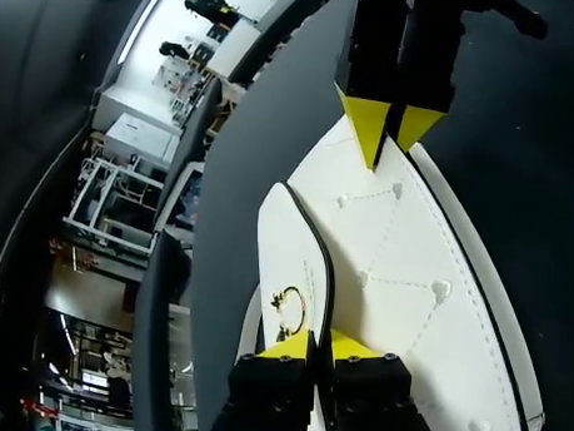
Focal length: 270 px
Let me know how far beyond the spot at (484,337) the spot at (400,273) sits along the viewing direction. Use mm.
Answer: 40
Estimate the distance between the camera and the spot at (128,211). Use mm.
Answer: 3473
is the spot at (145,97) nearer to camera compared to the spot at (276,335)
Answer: no
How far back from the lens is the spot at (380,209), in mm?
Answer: 116
